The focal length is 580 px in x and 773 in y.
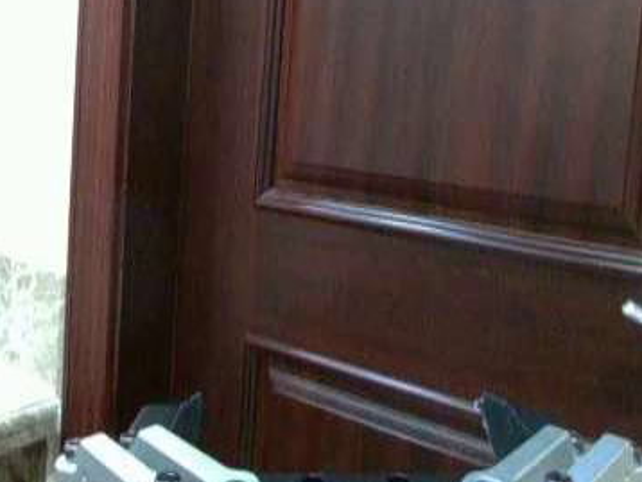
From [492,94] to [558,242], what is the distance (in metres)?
0.131

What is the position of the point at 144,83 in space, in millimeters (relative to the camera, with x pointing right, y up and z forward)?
(-218, 146, 714)

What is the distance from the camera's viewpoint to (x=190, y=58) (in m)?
0.772

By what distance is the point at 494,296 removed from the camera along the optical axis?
614 millimetres

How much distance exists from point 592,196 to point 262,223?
0.376 metres

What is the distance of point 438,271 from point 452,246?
0.086 ft

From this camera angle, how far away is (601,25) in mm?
556

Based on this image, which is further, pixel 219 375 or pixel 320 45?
pixel 219 375

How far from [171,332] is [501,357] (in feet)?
1.425

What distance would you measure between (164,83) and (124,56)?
2.51 inches

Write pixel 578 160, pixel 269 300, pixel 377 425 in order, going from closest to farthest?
pixel 578 160 < pixel 377 425 < pixel 269 300

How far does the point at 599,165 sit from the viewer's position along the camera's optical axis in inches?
22.14

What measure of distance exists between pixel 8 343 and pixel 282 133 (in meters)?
0.430

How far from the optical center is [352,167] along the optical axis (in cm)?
68.1

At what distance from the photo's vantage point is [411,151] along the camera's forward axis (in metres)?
0.648

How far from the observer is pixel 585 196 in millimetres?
569

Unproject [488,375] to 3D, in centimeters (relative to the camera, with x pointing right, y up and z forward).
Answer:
(17.5, -10.5, 61.9)

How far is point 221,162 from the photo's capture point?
29.91 inches

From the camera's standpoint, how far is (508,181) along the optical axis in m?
0.602

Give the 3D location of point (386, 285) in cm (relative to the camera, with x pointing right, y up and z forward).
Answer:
(7.3, -3.7, 66.8)

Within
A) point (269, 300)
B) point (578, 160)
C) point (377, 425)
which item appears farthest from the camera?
point (269, 300)

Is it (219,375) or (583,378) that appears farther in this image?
(219,375)
